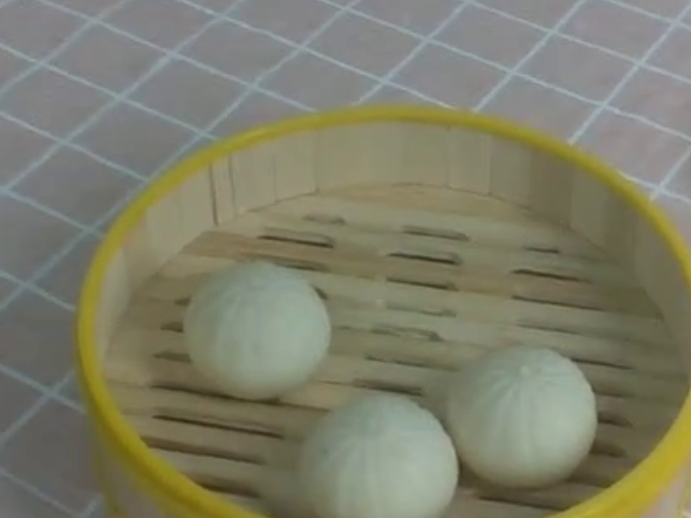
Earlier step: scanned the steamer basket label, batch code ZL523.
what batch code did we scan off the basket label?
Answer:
The batch code was ZL523.
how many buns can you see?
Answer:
There are three buns in view.
Please determine how far apart the buns at pixel (380, 467) and the spot at (390, 485) are. (in centimetres)
Answer:
0.6 centimetres
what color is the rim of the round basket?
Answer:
yellow
Let me know the depth of the buns at pixel (380, 467). (in centimetres)
Answer:
45.7 centimetres
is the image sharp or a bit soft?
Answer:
a bit soft
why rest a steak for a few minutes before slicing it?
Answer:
Resting helps the meat hold on to its juices when it's cut.
Depth estimate for the spot at (337, 20), please. (in centimetres)
Answer:
77.5 centimetres
